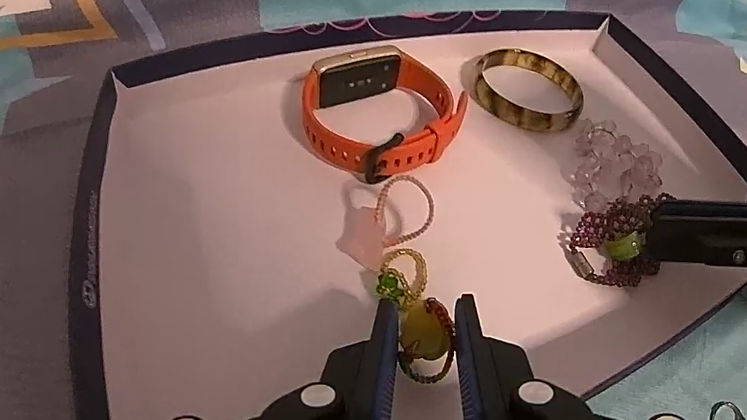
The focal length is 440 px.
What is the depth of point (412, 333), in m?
0.118
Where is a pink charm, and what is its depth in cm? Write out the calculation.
Position in the image: (362, 241)
Endpoints: (357, 261), (374, 208)
Size in the image = √((374 − 357)² + (261 − 208)²) = 56 px
Physical size ≈ 2.0 cm
Distance = focal length × physical size ÷ size in the image = 440 × 2.0 ÷ 56 = 15.7 cm
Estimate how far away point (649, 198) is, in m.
0.181
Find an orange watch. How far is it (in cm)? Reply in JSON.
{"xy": [338, 79], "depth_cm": 18.8}
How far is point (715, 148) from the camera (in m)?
0.208
